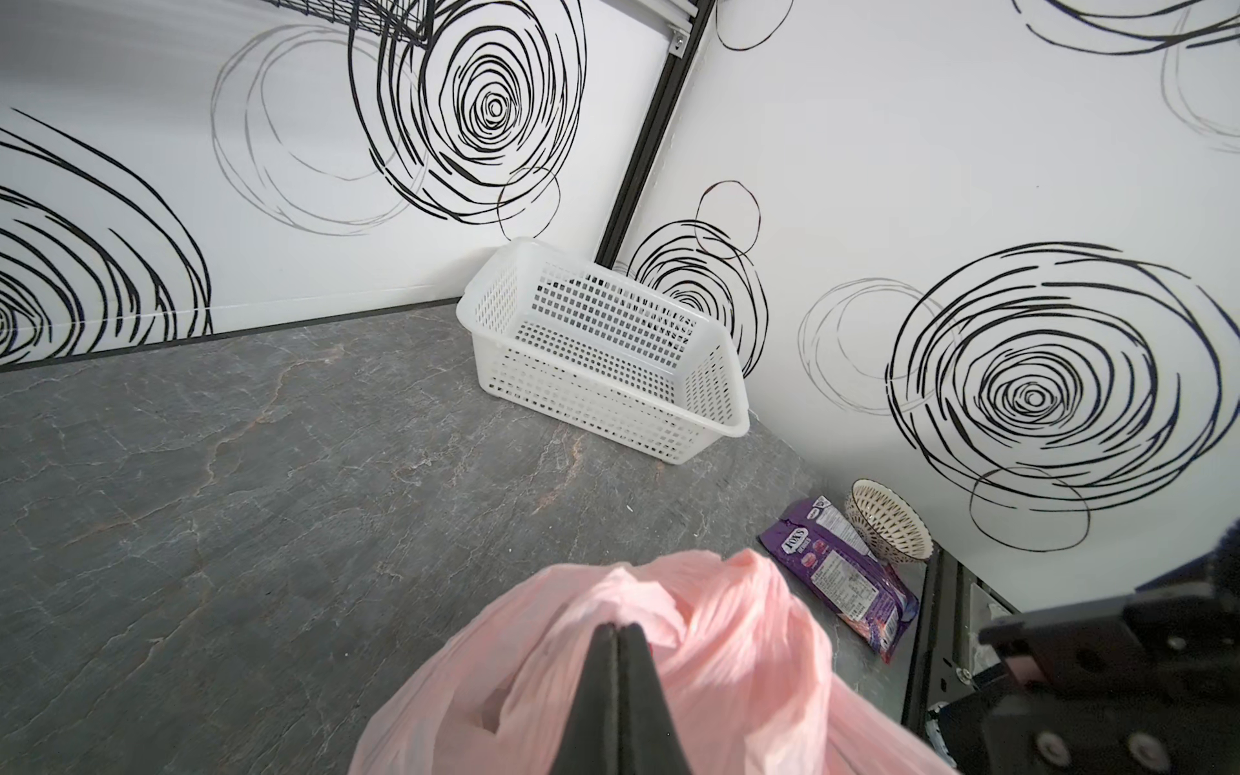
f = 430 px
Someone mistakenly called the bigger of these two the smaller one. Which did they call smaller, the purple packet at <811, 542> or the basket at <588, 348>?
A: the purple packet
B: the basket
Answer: B
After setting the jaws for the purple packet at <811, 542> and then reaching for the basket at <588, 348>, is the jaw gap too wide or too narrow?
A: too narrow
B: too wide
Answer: A
